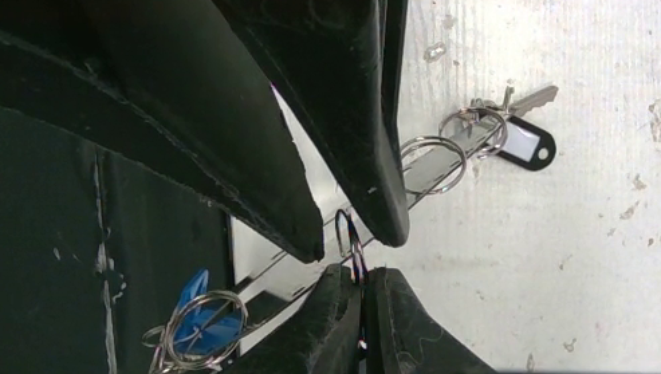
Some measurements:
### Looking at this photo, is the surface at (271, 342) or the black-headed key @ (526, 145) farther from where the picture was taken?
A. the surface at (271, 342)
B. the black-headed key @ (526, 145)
B

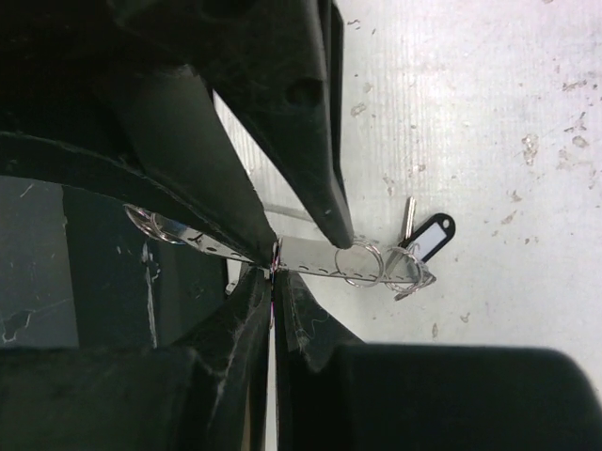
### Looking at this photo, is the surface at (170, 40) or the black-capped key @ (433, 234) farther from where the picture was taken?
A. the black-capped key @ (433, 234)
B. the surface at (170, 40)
A

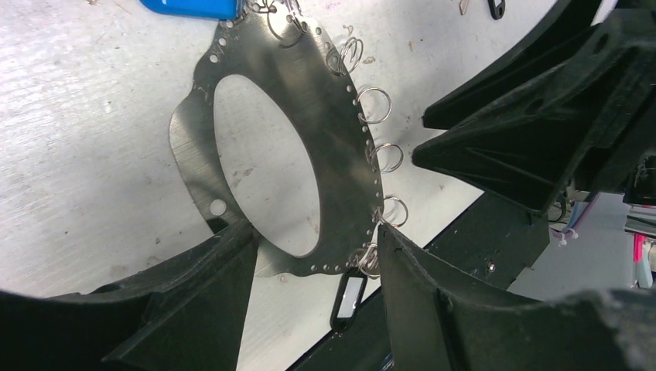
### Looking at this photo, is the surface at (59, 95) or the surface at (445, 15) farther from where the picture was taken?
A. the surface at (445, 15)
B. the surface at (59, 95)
A

